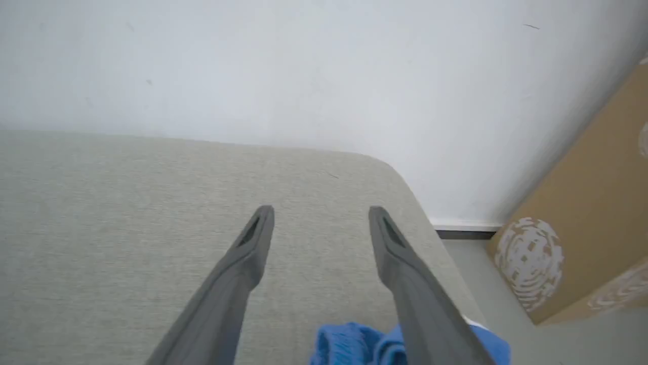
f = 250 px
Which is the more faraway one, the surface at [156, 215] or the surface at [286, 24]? surface at [286, 24]
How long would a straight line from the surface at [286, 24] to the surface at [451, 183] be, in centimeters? 48
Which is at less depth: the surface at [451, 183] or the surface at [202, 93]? surface at [202, 93]
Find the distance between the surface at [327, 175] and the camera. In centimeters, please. 40
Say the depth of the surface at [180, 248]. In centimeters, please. 23
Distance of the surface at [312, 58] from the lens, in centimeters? 43
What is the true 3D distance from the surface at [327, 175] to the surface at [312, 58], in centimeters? 21
